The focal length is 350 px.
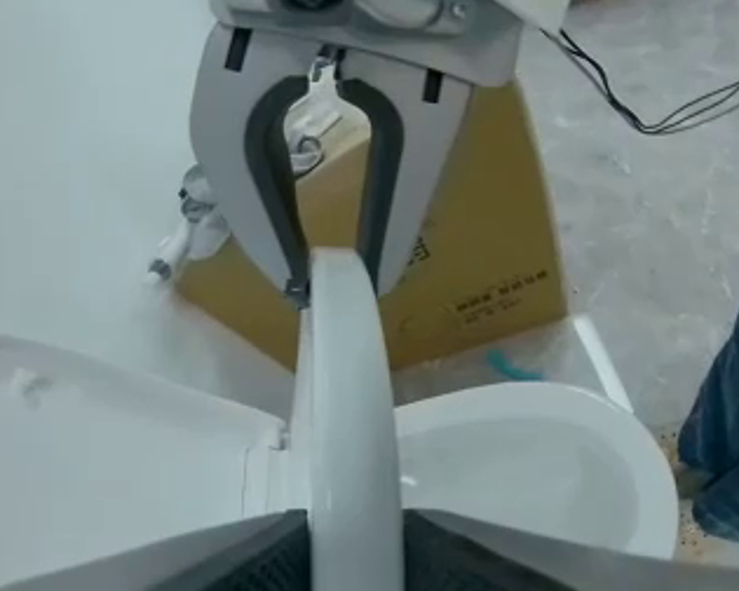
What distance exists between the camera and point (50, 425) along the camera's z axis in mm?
295

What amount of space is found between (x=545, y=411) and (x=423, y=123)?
1.232 ft

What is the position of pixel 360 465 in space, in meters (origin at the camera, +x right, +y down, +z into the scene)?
(-0.002, 0.046, 0.088)

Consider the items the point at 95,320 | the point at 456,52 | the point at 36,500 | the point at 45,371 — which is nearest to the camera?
the point at 456,52

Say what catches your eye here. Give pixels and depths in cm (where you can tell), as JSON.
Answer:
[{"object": "lid", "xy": [22, 477]}, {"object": "seat", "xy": [355, 456], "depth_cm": 8.9}, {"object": "bowl", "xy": [540, 477], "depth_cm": 48.0}]

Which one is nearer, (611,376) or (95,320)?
(95,320)

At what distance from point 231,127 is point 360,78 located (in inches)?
1.90

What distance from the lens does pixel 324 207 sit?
0.627 metres

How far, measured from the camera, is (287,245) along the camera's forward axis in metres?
0.140

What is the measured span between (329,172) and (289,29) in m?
0.491

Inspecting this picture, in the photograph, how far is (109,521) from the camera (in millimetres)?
286

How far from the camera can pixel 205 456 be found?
0.431 m

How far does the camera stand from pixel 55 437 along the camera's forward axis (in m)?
0.292

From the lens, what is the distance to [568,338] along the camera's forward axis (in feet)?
2.703

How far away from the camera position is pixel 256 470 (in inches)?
18.36

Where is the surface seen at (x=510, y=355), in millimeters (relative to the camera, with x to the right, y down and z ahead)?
(364, 148, 874)

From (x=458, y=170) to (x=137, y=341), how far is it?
687mm

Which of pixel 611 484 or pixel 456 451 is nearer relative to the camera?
pixel 611 484
